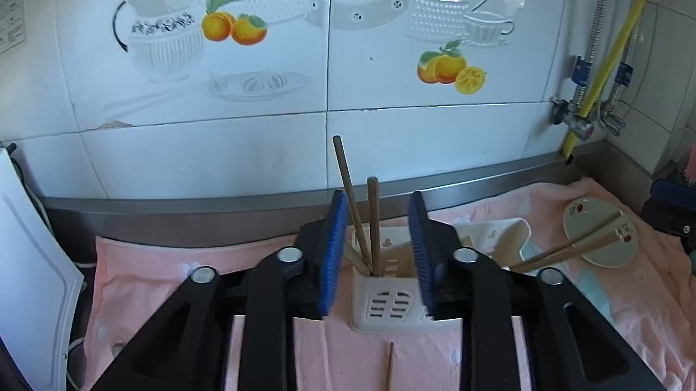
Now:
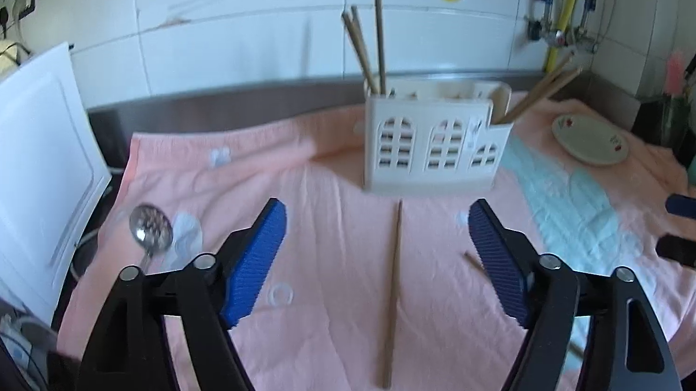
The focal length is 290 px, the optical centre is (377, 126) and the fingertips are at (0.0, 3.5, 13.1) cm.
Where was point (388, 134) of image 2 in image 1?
[381, 300]
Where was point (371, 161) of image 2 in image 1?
[360, 312]
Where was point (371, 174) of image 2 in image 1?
[360, 320]
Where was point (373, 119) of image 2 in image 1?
[363, 288]
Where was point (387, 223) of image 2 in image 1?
[377, 368]
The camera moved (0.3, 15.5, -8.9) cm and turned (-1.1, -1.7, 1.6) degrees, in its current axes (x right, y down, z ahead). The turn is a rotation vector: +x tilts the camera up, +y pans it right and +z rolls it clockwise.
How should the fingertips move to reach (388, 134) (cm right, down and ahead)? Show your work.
Match in image 1: (381, 300)
Lens distortion: too large to triangulate
Depth ≈ 33.8 cm
Right of the camera = (x - centre x) * depth / focal length = (388 - 377) * 33.8 / 290 = 1.3 cm
Down from the camera = (y - centre y) * depth / focal length = (134 - 126) * 33.8 / 290 = 0.9 cm
Offset = (right, down, depth) - fingertips = (1.3, 0.9, 33.8) - (0.0, 3.5, 13.1) = (1.3, -2.6, 20.7) cm
Between the fingers? no
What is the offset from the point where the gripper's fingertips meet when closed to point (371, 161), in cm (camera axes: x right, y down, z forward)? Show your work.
Match in image 1: (360, 312)
Lens distortion: too large to triangulate
Depth ≈ 36.0 cm
Right of the camera = (x - centre x) * depth / focal length = (371 - 377) * 36.0 / 290 = -0.7 cm
Down from the camera = (y - centre y) * depth / focal length = (161 - 126) * 36.0 / 290 = 4.3 cm
Offset = (right, down, depth) - fingertips = (-0.7, 4.3, 36.0) - (0.0, 3.5, 13.1) = (-0.7, 0.8, 22.9) cm
Between the fingers? no
